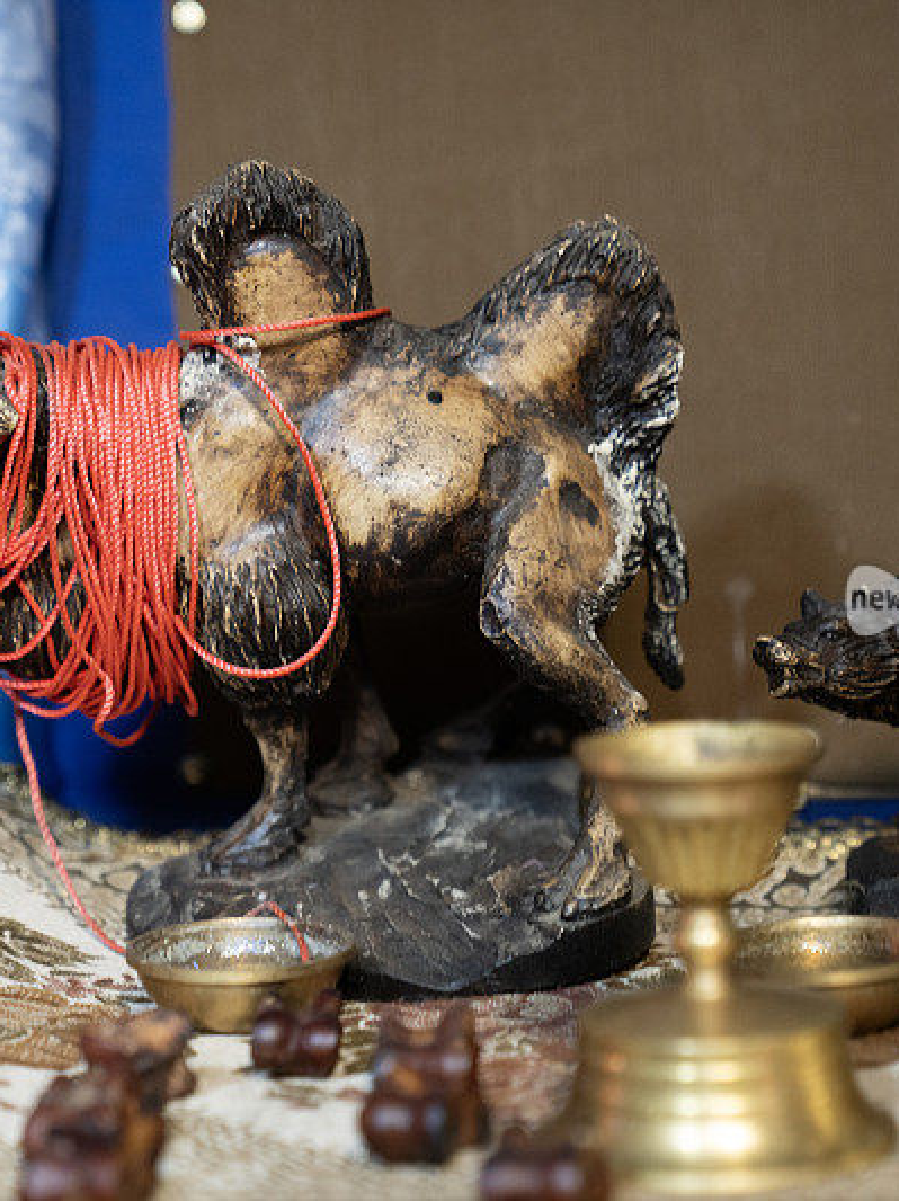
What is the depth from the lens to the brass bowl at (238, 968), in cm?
75.8
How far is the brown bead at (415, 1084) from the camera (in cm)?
66.9
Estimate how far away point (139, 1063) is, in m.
0.70
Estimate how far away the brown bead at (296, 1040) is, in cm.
71.6
